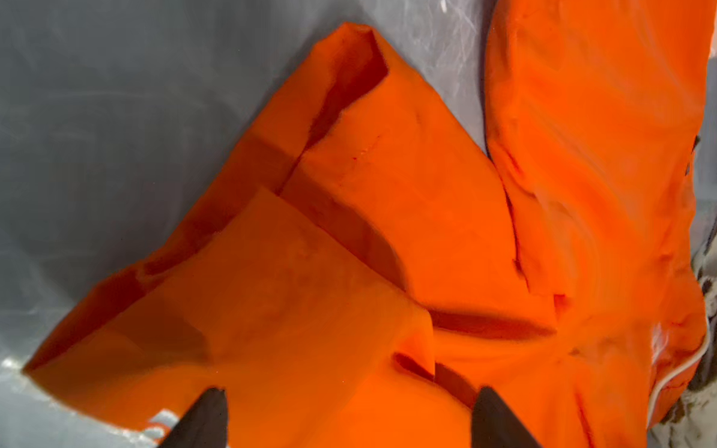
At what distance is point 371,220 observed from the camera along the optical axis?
0.576 ft

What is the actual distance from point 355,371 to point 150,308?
0.241 feet

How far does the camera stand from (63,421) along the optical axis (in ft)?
0.422

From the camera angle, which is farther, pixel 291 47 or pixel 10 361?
pixel 291 47

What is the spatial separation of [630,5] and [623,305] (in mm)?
236

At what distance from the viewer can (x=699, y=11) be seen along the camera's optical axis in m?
0.301

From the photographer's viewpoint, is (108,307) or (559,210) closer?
(108,307)

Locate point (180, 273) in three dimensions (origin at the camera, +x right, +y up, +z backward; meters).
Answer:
(-0.054, -0.013, -0.123)

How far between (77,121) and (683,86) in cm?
42.2

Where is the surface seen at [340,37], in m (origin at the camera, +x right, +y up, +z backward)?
(-0.007, 0.067, -0.147)

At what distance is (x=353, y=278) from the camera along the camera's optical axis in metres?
0.147

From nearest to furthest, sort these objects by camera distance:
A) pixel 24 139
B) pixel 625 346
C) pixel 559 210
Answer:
pixel 24 139 < pixel 559 210 < pixel 625 346

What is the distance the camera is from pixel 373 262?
18.2cm

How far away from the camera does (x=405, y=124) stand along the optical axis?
0.166 metres

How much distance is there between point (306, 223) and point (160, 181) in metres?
0.048

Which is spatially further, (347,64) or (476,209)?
(476,209)

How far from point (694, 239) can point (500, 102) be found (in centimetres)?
46.8

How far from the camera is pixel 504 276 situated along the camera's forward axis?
0.790 feet

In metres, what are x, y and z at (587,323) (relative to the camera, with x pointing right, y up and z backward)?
(0.181, -0.072, -0.330)

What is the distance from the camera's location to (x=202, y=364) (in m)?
0.125

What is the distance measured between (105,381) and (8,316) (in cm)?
3.2

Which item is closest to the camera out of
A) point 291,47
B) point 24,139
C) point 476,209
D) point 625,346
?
point 24,139

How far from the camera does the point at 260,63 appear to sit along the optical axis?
0.138 m
